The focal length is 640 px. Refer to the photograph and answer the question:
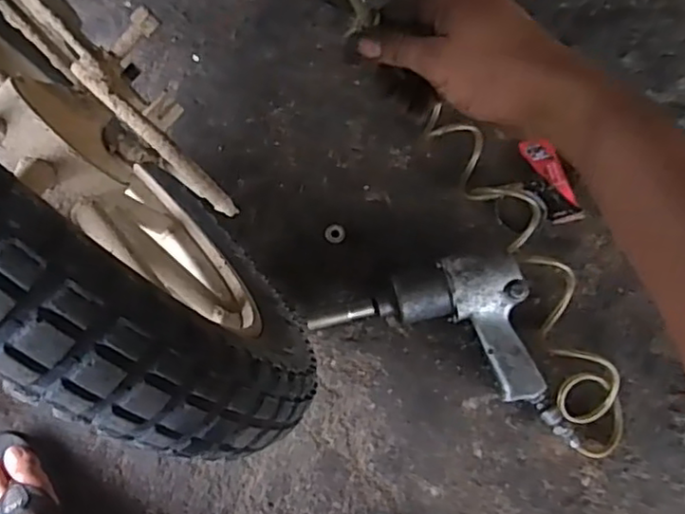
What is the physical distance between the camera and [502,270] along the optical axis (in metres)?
0.731

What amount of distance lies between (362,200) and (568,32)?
41.8 cm

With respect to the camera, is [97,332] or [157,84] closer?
[97,332]

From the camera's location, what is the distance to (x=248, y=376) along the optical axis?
1.180 ft

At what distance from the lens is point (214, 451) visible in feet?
1.233

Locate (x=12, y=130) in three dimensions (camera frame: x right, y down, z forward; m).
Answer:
(-0.243, -0.093, 0.453)

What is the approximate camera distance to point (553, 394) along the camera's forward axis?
2.415 feet

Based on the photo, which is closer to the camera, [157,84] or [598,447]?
[598,447]

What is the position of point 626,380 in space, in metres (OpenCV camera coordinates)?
(0.328, 0.147, 0.776)

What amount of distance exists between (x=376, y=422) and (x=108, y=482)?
310mm

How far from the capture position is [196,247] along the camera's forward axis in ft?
2.284

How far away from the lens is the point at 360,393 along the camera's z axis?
2.424 ft

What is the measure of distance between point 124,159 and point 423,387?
1.403ft

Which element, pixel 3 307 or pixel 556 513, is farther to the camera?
pixel 556 513

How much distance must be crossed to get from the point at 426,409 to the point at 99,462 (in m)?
0.379

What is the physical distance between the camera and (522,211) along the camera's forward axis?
2.787 feet

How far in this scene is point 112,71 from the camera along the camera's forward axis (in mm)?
457

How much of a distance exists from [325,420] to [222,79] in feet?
1.649

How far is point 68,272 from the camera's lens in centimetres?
26.6

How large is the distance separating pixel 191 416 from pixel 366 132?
0.626 meters

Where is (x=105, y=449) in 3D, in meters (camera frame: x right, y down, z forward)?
(-0.273, 0.221, 0.700)

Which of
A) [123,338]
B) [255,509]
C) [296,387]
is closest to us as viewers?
[123,338]

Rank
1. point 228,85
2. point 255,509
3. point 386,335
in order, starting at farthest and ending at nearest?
point 228,85, point 386,335, point 255,509
